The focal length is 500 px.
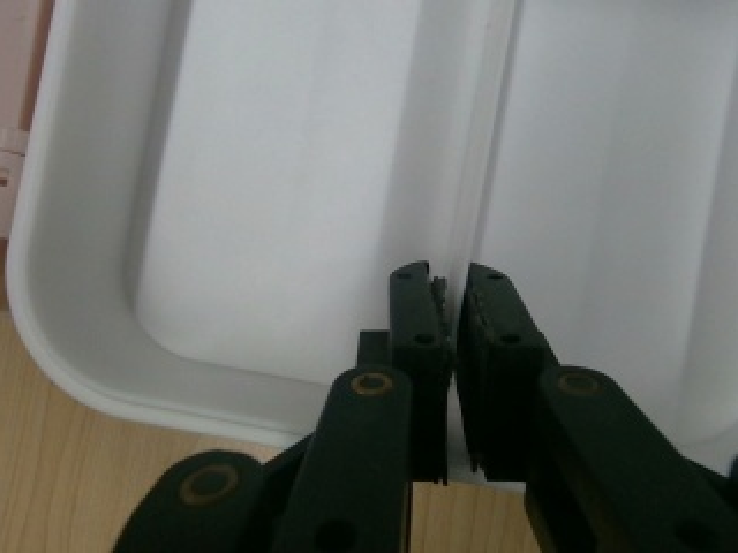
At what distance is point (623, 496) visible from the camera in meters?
0.051

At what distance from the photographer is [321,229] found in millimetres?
173

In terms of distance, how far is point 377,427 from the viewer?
6.5cm

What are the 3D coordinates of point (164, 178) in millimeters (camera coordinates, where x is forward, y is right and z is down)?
(174, -69, -33)

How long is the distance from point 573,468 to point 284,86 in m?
0.154

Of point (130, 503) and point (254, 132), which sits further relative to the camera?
point (130, 503)

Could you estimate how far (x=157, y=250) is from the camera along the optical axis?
0.571 ft

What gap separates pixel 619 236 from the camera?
0.173m

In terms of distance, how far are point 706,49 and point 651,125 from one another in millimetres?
34

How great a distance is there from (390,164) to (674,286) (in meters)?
0.109

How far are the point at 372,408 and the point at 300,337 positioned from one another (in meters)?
0.107

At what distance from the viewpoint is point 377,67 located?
0.173 metres

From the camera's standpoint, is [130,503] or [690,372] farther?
[130,503]

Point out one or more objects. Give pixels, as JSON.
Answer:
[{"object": "divider", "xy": [485, 139]}]

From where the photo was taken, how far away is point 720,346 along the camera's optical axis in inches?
6.74

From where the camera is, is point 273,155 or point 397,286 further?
point 273,155

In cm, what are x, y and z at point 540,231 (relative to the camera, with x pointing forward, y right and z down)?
(17.3, 6.0, -1.6)

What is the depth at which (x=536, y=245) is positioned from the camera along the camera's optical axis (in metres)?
0.173
